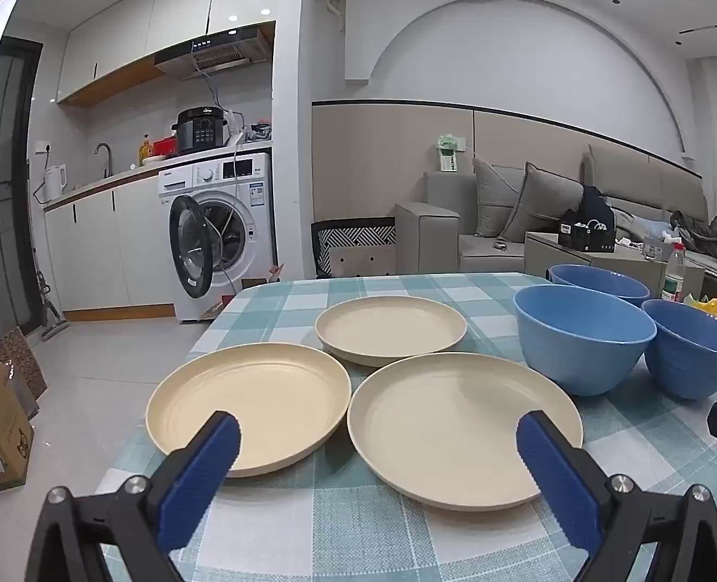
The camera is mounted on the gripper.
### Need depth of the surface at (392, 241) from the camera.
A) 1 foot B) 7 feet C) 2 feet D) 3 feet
B

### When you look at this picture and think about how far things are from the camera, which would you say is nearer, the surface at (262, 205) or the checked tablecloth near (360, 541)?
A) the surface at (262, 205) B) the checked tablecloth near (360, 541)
B

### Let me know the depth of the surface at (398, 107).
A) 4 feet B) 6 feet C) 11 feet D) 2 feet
B

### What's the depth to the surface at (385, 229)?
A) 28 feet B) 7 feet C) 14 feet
B

